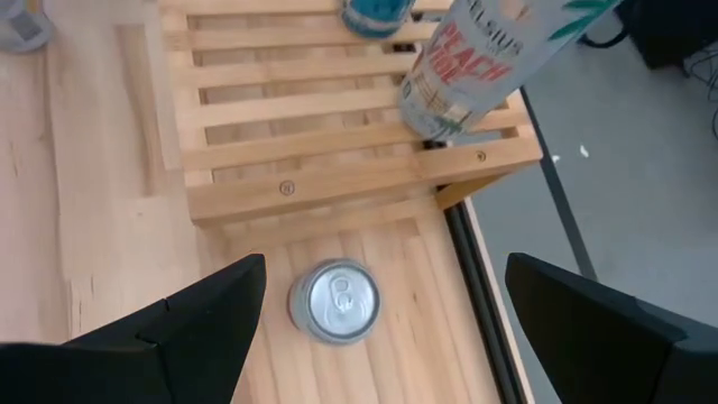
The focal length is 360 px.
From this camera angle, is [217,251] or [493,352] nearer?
[217,251]

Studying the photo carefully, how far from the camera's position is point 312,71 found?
24.8 cm

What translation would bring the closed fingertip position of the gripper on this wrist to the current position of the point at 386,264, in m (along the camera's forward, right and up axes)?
(0.295, 0.022, -0.050)

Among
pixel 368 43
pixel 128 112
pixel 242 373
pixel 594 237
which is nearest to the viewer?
pixel 368 43

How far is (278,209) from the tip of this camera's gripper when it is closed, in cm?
13.2

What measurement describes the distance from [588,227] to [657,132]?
2.408 ft

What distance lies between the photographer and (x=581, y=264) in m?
1.489

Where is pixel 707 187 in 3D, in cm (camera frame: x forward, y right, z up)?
(178.5, 173.6, 7.4)

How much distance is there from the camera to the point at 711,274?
164.6 cm

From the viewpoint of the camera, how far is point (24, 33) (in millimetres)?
344

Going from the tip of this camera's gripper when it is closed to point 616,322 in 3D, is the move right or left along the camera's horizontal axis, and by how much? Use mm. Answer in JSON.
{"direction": "right", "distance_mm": 38}

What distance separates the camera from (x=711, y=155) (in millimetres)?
1857

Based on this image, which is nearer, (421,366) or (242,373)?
(242,373)

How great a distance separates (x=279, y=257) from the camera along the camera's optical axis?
37.6cm

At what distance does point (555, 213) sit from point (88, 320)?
161.1 centimetres

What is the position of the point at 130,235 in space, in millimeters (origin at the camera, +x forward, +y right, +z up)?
(346, -217, -31)

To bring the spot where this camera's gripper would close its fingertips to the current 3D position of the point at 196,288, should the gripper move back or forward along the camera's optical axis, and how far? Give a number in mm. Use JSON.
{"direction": "back", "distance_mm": 29}

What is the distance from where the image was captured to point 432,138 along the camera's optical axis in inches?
9.91

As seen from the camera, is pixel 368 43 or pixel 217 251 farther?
pixel 217 251

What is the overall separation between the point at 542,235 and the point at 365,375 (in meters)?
1.338

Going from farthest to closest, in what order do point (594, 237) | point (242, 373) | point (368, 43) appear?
1. point (594, 237)
2. point (242, 373)
3. point (368, 43)

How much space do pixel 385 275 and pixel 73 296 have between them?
0.295 meters

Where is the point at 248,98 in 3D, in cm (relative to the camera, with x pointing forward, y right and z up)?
(23.8, -7.1, 6.9)

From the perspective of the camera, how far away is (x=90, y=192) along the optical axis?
1.137 ft

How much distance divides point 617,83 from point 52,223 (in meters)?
2.273

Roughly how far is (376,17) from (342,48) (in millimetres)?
32

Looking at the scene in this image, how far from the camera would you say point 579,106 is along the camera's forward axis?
1.712 metres
